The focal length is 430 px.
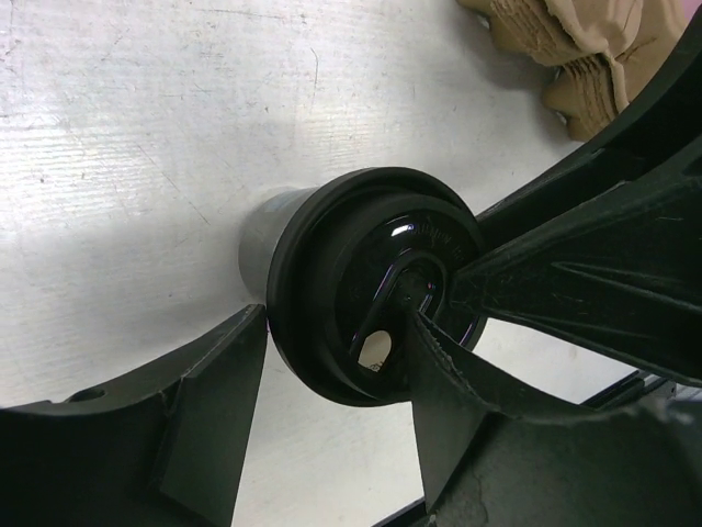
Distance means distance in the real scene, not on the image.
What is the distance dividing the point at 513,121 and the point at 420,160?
0.095m

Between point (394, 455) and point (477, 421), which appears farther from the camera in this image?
point (394, 455)

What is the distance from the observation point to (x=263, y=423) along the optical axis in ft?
0.785

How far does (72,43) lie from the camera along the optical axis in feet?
0.580

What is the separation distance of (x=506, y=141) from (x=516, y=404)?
0.285m

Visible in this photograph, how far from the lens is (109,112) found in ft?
0.610

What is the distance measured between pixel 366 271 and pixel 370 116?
0.147m

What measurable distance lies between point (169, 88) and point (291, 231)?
0.369 feet

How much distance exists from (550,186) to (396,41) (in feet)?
0.495

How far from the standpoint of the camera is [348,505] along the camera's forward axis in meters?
0.275

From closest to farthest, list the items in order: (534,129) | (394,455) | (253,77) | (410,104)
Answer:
(253,77) < (410,104) < (394,455) < (534,129)

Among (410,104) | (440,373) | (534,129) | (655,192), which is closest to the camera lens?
(440,373)

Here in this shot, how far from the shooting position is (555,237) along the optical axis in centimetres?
13.0

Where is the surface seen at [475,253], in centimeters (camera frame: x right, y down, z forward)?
(4.7, -0.6, 15.9)

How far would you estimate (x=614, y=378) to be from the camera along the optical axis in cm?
43.1

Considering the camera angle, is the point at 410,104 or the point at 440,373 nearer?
the point at 440,373

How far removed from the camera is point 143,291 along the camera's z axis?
200mm

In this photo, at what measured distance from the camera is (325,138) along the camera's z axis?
0.240 metres

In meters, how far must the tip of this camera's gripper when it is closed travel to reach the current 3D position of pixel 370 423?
0.153

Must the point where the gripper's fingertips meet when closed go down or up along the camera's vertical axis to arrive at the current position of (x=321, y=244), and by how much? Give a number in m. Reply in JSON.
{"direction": "up", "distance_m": 0.025}

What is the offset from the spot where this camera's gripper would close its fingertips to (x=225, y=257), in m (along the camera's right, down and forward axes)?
(-0.058, -0.023, 0.069)

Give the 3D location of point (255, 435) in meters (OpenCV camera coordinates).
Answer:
(-0.052, 0.092, 0.237)

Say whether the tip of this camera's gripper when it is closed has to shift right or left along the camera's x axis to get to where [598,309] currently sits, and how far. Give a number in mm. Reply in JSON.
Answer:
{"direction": "right", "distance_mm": 84}

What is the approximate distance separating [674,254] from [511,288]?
0.149 ft

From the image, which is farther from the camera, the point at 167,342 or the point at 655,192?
the point at 167,342

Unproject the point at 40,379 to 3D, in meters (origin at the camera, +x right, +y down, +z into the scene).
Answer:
(-0.133, 0.048, 0.183)

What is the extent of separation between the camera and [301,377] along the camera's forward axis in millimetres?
142
